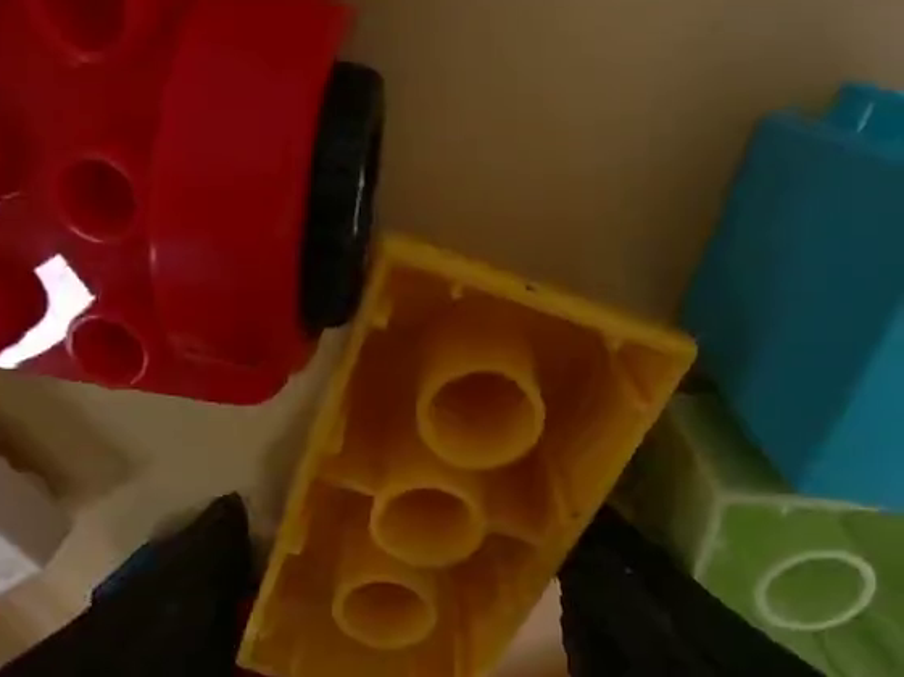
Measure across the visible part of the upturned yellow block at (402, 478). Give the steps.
Actual size ≈ 3.5 cm
Endpoints: (310, 444), (573, 541)
Size in pixels = √((573 - 310)² + (541 - 444)²) = 280 px
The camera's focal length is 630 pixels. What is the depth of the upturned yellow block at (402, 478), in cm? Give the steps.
Depth = focal length · actual size / size in pixels = 630 · 3.5 / 280 = 7.9 cm
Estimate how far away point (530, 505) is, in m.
0.08
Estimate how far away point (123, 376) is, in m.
0.07
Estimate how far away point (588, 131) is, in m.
0.08
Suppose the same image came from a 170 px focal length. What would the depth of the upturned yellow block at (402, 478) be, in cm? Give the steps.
Depth = focal length · actual size / size in pixels = 170 · 3.5 / 280 = 2.1 cm
